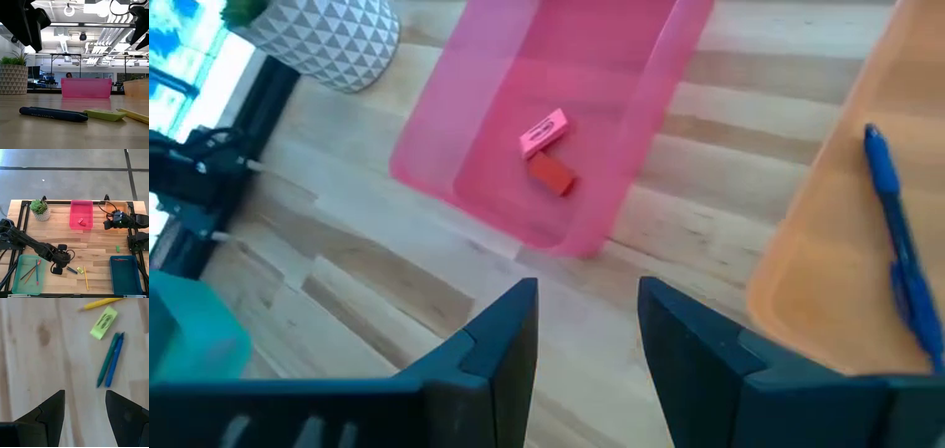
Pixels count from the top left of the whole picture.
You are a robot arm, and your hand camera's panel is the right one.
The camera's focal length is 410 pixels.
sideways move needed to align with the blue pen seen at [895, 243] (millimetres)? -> That's 180 mm to the right.
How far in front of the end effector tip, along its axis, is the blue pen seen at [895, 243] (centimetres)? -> Approx. 11.1 cm.
